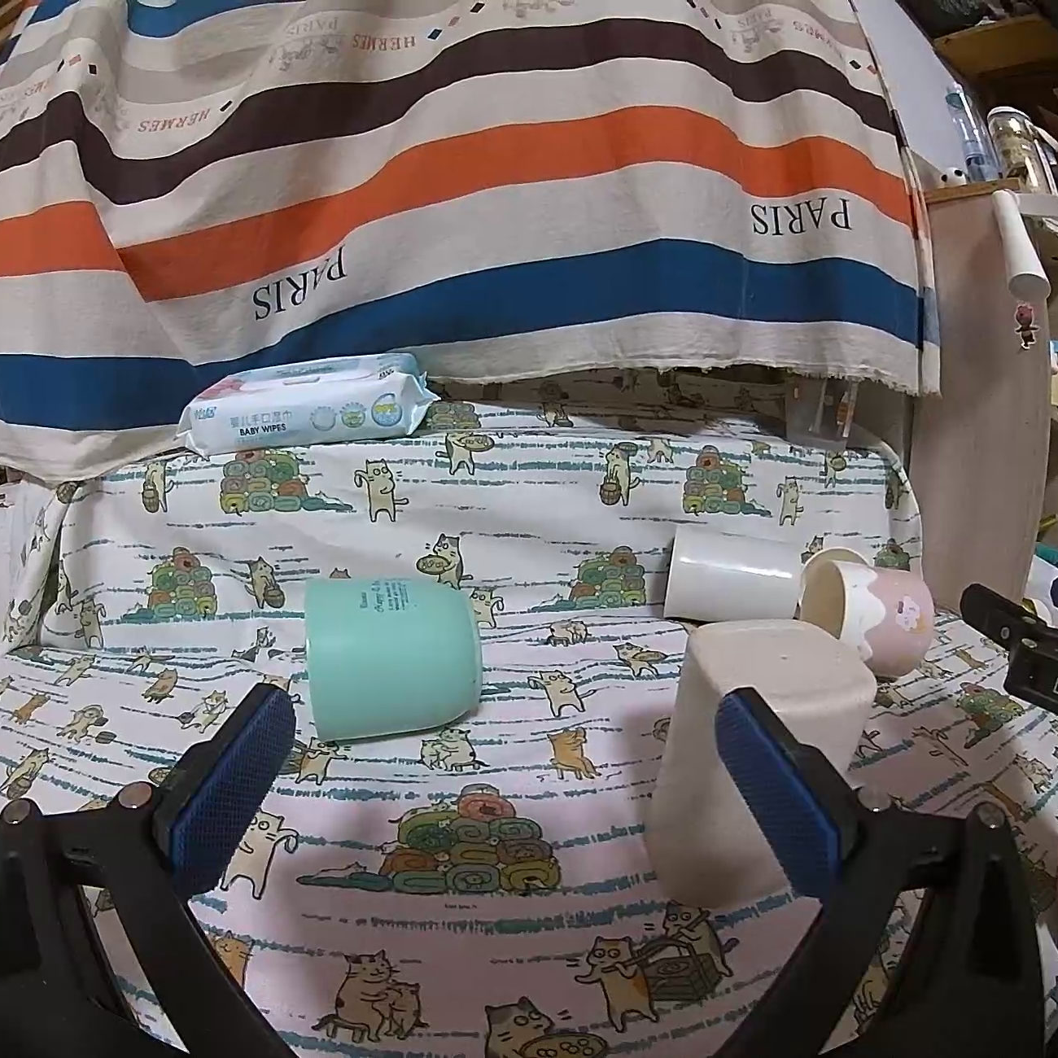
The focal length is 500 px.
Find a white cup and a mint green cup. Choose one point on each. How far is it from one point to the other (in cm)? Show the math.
White cup: pixel (723, 574), depth ≈ 37.1 cm
Mint green cup: pixel (392, 652), depth ≈ 23.6 cm
Offset in the image plane ≈ 23.1 cm
Depth offset = 37.1 - 23.6 = 13.5 cm
Straight-line distance = sqrt(offset in the image plane^2 + depth offset^2) = sqrt(23.1^2 + 13.5^2) = 26.8 cm
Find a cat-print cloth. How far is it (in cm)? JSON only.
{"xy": [456, 890], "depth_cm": 16.9}
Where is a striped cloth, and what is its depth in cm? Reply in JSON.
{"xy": [198, 192], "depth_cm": 29.9}
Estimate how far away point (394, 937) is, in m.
0.144
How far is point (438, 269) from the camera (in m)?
0.399
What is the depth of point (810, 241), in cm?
35.5
